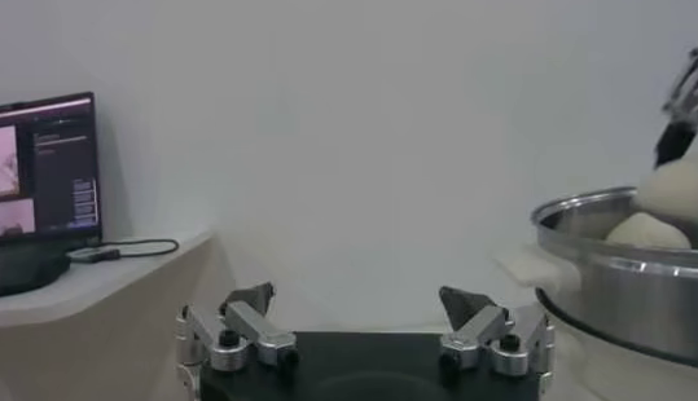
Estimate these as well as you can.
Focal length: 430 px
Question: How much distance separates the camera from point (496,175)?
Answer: approximately 0.666 m

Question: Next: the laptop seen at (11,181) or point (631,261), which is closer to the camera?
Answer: point (631,261)

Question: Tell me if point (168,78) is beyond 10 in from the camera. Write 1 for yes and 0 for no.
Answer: 1

